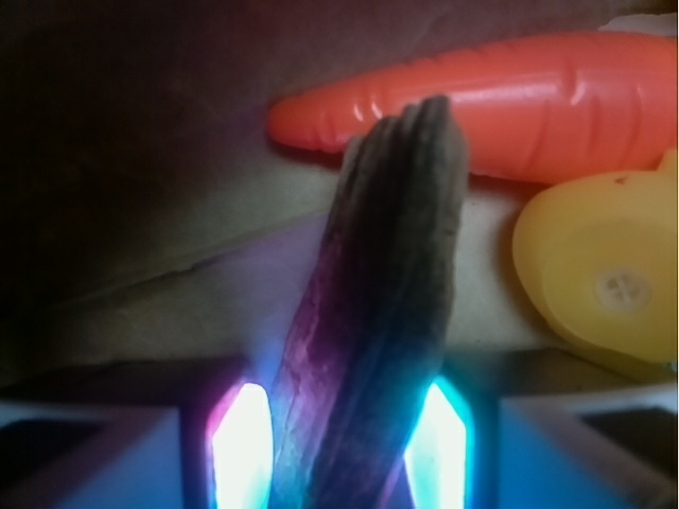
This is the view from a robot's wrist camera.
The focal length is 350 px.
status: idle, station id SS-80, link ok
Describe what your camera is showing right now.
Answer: A rough, dark brown piece that looks like wood or bark stands between two brightly glowing gripper fingers, with an orange toy carrot and a yellow rubbery object lying on a dim brownish surface behind it.
Now find how far the orange carrot near (510, 101) is from the point at (168, 188). [inches]
Answer: 2 inches
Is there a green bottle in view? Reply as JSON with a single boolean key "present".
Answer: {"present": false}
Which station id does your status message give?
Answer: SS-80
distance the point at (502, 18) and the point at (227, 191)
[inches]
Answer: 2 inches
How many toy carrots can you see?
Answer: Just one
What depth would a depth sensor at the camera report for the orange carrot near (510, 101) (inches)?
Answer: 2 inches
